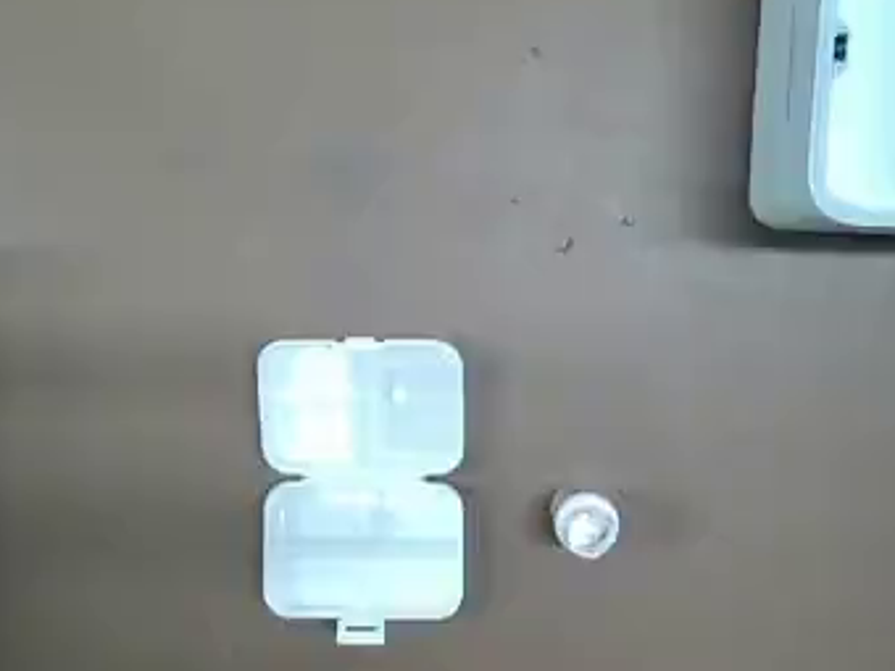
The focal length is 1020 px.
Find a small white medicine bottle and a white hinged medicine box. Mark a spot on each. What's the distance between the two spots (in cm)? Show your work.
Small white medicine bottle: pixel (588, 530), depth ≈ 53.0 cm
White hinged medicine box: pixel (361, 485), depth ≈ 56.2 cm
Difference across the image ≈ 12.2 cm
Depth difference = 56.2 - 53.0 = 3.2 cm
Distance = √(difference across the image² + depth difference²) = √(12.2² + 3.2²) = 12.6 cm
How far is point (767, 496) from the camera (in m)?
0.57
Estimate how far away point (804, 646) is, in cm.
58.7
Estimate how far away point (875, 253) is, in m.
0.55
